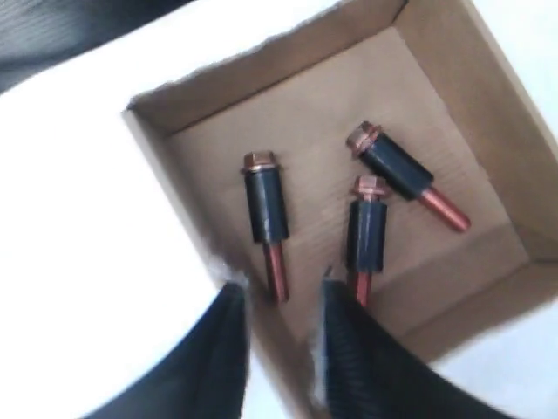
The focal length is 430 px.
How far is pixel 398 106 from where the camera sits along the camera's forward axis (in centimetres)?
22.6

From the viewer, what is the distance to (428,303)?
0.706 ft

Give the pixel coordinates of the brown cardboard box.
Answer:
(488, 78)

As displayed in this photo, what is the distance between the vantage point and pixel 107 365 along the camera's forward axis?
0.206 m

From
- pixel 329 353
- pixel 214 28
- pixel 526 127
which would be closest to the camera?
pixel 329 353

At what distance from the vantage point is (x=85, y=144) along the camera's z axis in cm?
21.5

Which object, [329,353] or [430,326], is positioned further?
[430,326]

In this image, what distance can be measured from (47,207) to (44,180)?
0.013 m

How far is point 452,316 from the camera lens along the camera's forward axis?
207 mm

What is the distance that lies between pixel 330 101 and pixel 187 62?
0.076m

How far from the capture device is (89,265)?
0.210m

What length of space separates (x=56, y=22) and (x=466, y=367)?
0.880 feet

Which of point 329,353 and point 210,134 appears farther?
point 210,134

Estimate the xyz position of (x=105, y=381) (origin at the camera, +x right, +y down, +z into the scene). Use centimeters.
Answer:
(-8.2, 9.0, 20.5)

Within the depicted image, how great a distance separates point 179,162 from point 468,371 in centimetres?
17.6

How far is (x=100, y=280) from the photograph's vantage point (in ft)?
0.687

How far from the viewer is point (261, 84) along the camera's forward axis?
21.7cm

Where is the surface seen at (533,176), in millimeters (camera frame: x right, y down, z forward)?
(113, -6, 194)
